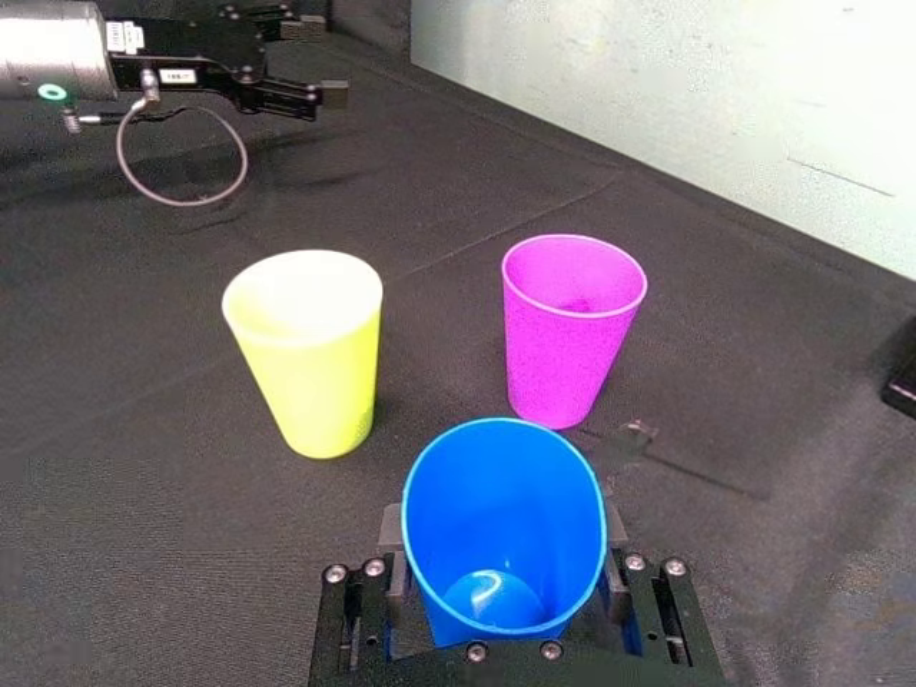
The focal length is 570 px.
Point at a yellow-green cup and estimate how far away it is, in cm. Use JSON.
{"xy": [304, 351], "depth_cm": 20.8}
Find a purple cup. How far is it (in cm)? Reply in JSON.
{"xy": [571, 329], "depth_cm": 23.4}
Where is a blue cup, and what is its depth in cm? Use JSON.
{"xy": [501, 531], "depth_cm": 19.6}
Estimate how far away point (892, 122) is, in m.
0.582
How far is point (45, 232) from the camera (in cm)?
40.2
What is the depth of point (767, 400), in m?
0.311
